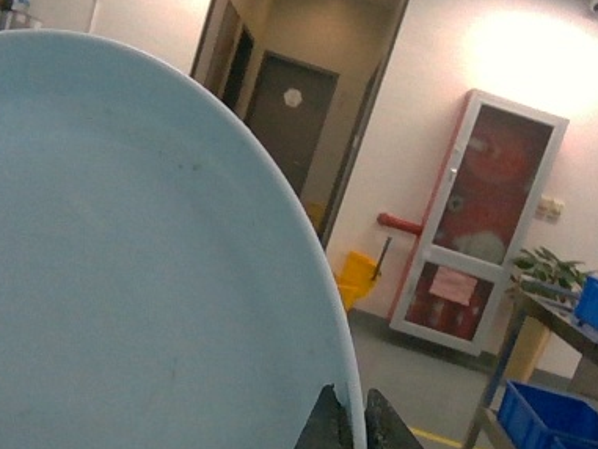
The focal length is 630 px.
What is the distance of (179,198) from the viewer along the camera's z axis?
129 millimetres

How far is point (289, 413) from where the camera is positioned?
10.3 centimetres

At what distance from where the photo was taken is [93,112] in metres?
0.139

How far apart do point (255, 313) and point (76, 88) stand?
66 mm

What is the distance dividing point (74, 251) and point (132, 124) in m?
0.031

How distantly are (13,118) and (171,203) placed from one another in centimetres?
4.7

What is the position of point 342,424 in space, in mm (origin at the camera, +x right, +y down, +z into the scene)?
(6, 27, 84)

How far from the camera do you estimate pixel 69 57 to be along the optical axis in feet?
0.448

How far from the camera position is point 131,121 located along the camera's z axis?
5.28 inches

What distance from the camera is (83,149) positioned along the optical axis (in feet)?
0.465

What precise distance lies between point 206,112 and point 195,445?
0.063 m

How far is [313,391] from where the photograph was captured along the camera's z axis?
112 mm

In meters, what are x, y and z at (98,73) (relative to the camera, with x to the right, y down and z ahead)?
(-0.042, -0.032, 0.135)

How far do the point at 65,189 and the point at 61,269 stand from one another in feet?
0.060

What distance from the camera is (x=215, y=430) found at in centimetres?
11.7

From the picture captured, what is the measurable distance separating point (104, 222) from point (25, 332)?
0.030 meters

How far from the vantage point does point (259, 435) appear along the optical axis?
10.2 cm

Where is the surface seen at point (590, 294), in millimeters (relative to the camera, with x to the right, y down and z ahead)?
(1084, 262, 2340)
